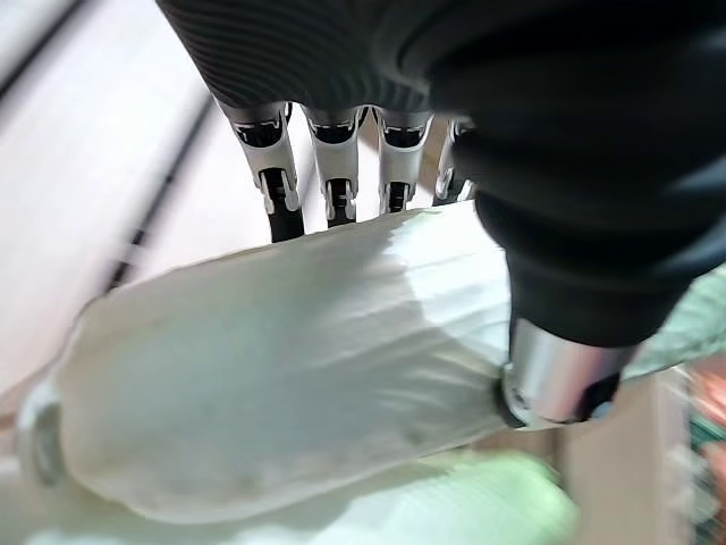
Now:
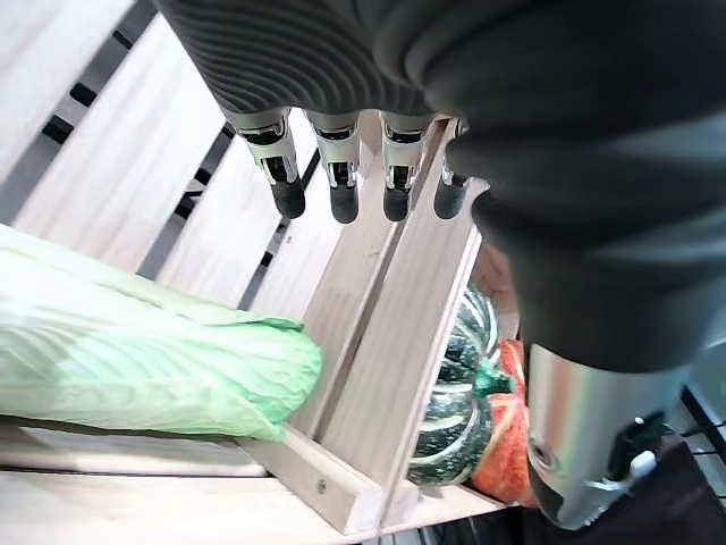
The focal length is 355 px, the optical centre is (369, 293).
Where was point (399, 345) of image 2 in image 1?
hidden
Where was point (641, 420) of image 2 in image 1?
on the gripper
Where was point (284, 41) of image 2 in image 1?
on the gripper
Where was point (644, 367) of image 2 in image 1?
on the gripper
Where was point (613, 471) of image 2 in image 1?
on the gripper
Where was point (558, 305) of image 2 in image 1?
on the gripper
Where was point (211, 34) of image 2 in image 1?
on the gripper
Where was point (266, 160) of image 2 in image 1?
on the gripper
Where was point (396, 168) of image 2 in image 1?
on the gripper
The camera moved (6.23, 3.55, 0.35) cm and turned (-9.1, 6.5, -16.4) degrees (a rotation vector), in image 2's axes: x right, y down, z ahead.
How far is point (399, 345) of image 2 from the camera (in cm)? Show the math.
In image 1: hidden, so can't triangulate
Estimated depth ≈ 26.5 cm
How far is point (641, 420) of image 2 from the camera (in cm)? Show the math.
In image 1: it moves with the camera, so can't triangulate
Estimated depth ≈ 5.7 cm
